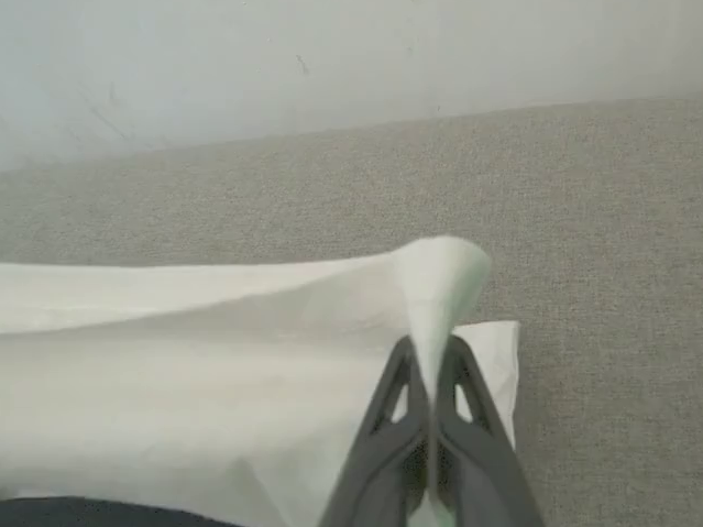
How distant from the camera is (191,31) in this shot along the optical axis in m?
0.543

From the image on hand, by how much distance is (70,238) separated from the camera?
0.418 meters

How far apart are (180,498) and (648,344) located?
194mm

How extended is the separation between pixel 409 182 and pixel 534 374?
6.33 inches

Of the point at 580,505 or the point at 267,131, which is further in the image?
the point at 267,131

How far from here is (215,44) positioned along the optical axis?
548 mm

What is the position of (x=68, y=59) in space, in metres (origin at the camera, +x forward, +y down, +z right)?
(0.612, -0.211, -0.291)

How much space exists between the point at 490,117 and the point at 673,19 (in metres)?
0.188

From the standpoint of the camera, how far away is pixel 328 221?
1.097 ft

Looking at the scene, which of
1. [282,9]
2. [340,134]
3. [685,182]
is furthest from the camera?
[282,9]

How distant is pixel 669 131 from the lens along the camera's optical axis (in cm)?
31.2

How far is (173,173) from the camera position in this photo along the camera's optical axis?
442 mm

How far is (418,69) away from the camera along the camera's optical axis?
1.669 feet

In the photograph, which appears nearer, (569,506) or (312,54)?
(569,506)

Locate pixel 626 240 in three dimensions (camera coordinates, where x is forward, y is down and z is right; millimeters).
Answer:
(258, -12, 138)

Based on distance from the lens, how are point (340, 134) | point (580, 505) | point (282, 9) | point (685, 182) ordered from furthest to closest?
point (282, 9) → point (340, 134) → point (685, 182) → point (580, 505)

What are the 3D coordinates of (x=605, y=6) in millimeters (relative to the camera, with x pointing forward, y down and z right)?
(416, -208, 203)

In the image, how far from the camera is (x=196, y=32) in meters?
0.543

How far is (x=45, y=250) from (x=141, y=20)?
257mm

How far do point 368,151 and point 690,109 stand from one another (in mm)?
216

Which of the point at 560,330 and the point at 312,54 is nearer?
the point at 560,330

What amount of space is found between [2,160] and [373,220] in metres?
0.660

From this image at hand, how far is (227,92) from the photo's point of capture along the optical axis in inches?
23.23
